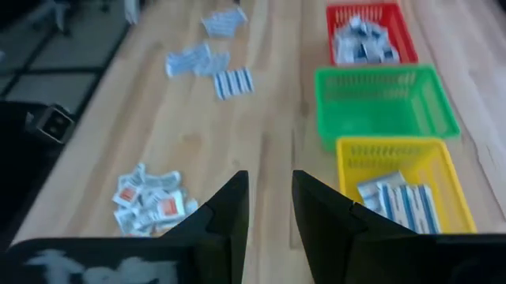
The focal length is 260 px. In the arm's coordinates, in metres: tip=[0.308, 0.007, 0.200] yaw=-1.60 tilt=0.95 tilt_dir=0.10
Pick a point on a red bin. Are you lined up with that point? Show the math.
Red bin: pixel (382, 13)
Going straight down, the gripper lands at: (295, 260)
Offset right in the picture: about 0.178 m
Offset up in the picture: about 0.370 m
Picture right, in the arm's axes = (cos(yaw), sin(yaw)) = (cos(-1.60), sin(-1.60)) = (-0.029, -1.000)
Picture up, in the arm's axes = (-sin(yaw), cos(yaw)) = (1.000, -0.029)
Move = offset right * picture right + offset up * picture up = 0.178 * (-0.029, -1.000) + 0.370 * (1.000, -0.029) = (0.365, -0.189) m
Target = tip + move = (0.308, 0.007) + (0.365, -0.189) = (0.673, -0.182) m
Length of the move = sqrt(0.365^2 + (-0.189)^2) = 0.411 m
Lined up (within 0.02 m)? 0.411 >= 0.02, so no
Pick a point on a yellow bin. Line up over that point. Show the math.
Yellow bin: pixel (371, 157)
Going straight down, the gripper lands at: (295, 260)
Offset right in the picture: about 0.101 m
Offset up in the picture: about 0.107 m
Picture right, in the arm's axes = (cos(yaw), sin(yaw)) = (cos(-1.60), sin(-1.60)) = (-0.029, -1.000)
Picture up, in the arm's axes = (-sin(yaw), cos(yaw)) = (1.000, -0.029)
Move = offset right * picture right + offset up * picture up = 0.101 * (-0.029, -1.000) + 0.107 * (1.000, -0.029) = (0.104, -0.104) m
Target = tip + move = (0.308, 0.007) + (0.104, -0.104) = (0.412, -0.097) m
Length of the move = sqrt(0.104^2 + (-0.104)^2) = 0.147 m
Already lined up (within 0.02 m)? 0.147 >= 0.02, so no
